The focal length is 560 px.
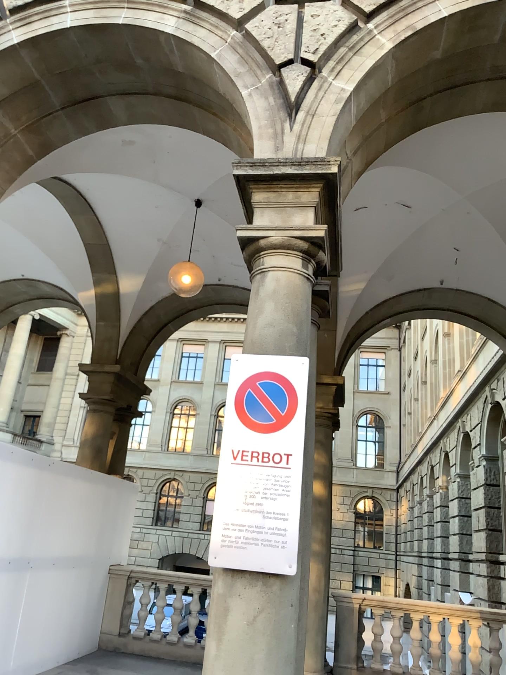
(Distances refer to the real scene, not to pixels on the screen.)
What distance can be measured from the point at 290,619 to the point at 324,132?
274cm

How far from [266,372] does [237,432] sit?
0.33 meters

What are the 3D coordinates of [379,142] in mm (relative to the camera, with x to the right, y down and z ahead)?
(963, -1420, 4250)

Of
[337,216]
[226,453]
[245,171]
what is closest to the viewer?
[226,453]

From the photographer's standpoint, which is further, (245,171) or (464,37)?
(464,37)

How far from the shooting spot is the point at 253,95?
3531mm

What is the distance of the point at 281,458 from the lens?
8.69 ft

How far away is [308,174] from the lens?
3.20 meters

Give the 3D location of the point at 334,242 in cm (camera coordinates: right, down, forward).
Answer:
(54, -57, 367)

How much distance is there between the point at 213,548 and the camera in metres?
2.57

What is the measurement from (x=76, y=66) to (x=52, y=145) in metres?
0.81

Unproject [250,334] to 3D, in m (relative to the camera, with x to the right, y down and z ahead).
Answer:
(-0.01, 0.02, 3.07)

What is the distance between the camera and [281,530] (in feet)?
8.32

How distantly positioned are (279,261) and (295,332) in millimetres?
414

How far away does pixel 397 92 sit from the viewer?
158 inches

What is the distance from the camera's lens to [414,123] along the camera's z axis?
431 cm

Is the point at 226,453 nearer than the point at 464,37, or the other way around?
the point at 226,453

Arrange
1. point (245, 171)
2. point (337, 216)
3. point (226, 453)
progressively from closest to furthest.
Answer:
point (226, 453)
point (245, 171)
point (337, 216)

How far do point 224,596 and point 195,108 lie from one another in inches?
141

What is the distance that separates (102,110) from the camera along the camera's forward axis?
15.6 ft

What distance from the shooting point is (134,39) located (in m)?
3.98

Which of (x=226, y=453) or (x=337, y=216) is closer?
(x=226, y=453)

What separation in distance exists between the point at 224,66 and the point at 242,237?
1292mm
